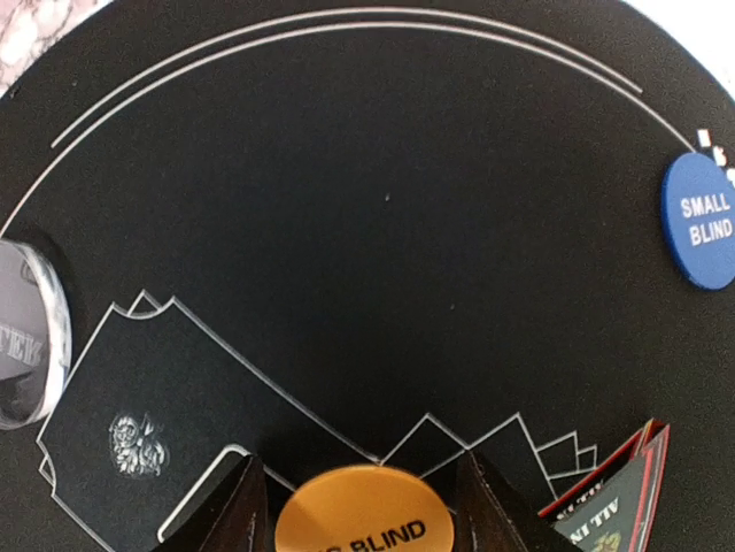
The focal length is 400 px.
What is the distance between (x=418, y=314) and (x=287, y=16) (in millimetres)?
97

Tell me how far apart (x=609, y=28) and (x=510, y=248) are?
0.330 feet

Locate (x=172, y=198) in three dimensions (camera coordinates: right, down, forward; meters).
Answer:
(-0.050, -0.020, 0.099)

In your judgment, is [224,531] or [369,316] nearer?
[224,531]

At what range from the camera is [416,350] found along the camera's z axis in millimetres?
98

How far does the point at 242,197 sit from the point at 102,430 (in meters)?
0.080

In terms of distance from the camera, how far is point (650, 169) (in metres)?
0.104

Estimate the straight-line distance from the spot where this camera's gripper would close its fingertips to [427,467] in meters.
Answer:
0.017

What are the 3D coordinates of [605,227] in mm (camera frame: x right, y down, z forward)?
(73, -14, 101)

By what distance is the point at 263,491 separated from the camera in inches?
3.57

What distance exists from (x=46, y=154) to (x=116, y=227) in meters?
0.043

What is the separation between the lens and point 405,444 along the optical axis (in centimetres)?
9.6

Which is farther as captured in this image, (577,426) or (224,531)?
(577,426)

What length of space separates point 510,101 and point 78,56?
0.146 metres

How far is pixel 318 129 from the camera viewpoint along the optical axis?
0.101 metres

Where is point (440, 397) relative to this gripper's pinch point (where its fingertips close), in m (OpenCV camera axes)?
(0.020, -0.020, 0.003)

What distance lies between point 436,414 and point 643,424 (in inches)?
2.85

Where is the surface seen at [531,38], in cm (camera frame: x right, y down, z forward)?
(5.6, -7.6, 10.5)

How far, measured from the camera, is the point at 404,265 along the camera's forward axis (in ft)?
0.325

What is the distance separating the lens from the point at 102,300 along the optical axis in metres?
0.096

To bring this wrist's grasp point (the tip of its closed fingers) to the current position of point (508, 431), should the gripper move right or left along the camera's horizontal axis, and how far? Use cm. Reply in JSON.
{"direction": "right", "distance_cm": 4.0}

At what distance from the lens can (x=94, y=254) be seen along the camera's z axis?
0.319 feet

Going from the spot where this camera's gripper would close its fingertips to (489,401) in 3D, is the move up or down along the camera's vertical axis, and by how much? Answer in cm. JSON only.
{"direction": "up", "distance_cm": 1.8}

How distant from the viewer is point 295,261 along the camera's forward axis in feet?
0.323
